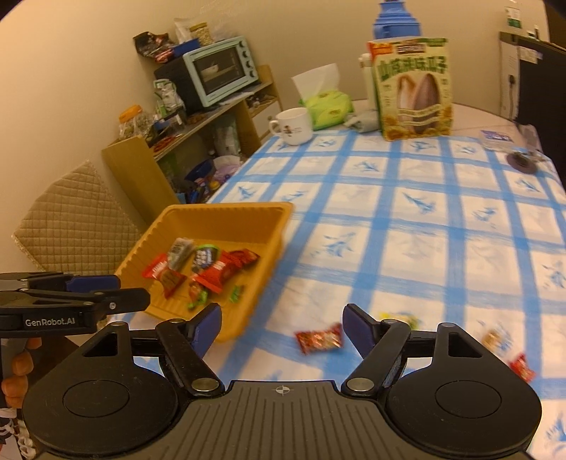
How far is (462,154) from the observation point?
0.452m

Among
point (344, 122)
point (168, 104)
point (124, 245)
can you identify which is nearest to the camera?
point (344, 122)

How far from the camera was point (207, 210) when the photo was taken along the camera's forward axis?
0.430 metres

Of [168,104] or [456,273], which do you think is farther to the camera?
[168,104]

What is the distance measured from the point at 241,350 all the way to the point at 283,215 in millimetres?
183

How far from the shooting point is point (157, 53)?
37.33 inches

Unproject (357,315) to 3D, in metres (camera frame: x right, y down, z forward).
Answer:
(0.033, 0.032, 0.113)

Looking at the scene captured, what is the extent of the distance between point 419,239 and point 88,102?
1301 mm

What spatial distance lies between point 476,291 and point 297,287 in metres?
0.237

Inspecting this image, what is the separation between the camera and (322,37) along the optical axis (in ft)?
3.227

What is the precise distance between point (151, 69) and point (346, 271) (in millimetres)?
1383

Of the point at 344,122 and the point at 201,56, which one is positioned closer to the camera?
the point at 344,122

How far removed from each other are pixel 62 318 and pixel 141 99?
1.311 metres

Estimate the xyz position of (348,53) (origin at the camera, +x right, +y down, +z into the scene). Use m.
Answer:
(0.316, -0.922, 1.000)

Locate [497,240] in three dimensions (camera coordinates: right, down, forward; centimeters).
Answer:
(31.5, -0.6, 29.3)

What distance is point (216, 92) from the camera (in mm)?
1080

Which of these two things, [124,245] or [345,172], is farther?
[124,245]

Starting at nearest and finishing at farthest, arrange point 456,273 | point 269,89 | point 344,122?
1. point 456,273
2. point 344,122
3. point 269,89

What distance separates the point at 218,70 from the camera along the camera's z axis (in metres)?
1.088

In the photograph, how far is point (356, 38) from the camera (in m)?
0.920

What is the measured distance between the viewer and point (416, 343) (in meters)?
0.079

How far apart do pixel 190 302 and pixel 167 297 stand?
0.184 ft

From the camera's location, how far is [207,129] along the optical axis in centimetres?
137.2
